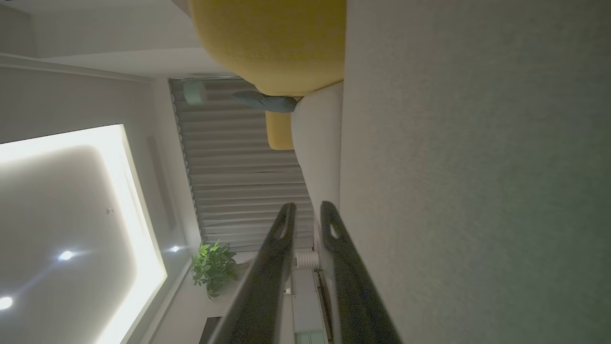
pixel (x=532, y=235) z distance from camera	0.108 meters
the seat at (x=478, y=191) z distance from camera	0.134 meters
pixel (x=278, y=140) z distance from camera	2.949 meters
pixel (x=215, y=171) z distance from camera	3.968 meters
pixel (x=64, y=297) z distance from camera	2.064 meters
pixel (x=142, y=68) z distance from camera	2.345 meters
